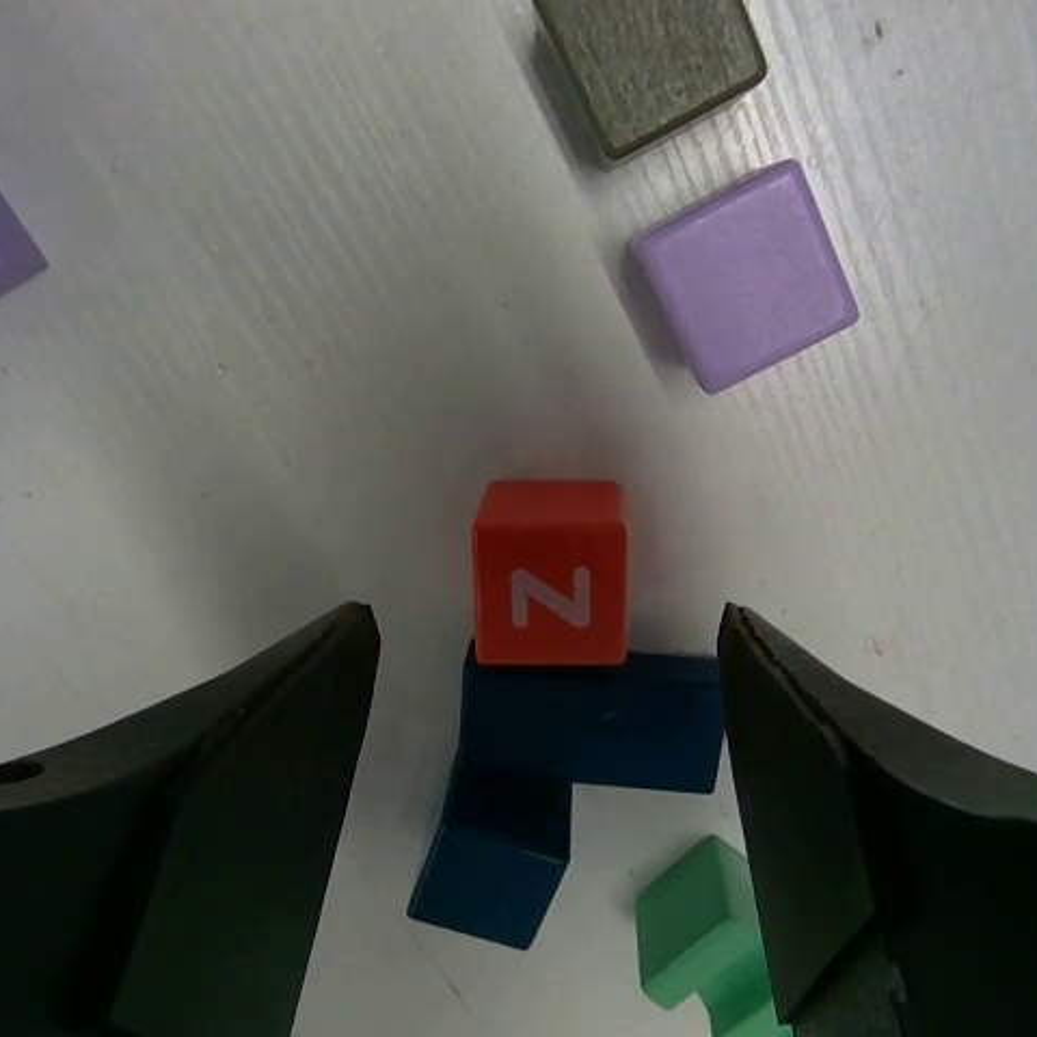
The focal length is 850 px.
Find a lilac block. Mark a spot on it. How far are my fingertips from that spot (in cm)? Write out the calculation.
Where the fingertips would meet: pixel (545, 625), depth ≈ 14.9 cm
Lilac block: pixel (746, 275), depth ≈ 14.2 cm
Forward = object depth - fingertip depth = 14.2 - 14.9 = -0.7 cm
Right of the fingertips ≈ 3.4 cm
Down from the fingertips ≈ -6.0 cm
Straight-line distance = √(forward² + right² + down²) = √((-0.7)² + 3.4² + (-6.0)²) = 6.9 cm
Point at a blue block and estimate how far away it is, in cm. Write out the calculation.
Location: (491, 873)
Opposite edges: (472, 933), (525, 775)
Size in pixels = √((525 - 472)² + (933 - 775)²) = 167 px
Real size ≈ 3.6 cm
Distance = focal length × real size / size in pixels = 850 × 3.6 / 167 = 18.3 cm
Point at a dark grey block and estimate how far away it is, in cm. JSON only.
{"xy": [651, 65], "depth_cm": 13.2}
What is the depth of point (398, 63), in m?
0.157
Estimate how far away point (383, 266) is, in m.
0.170
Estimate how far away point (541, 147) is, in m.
0.162
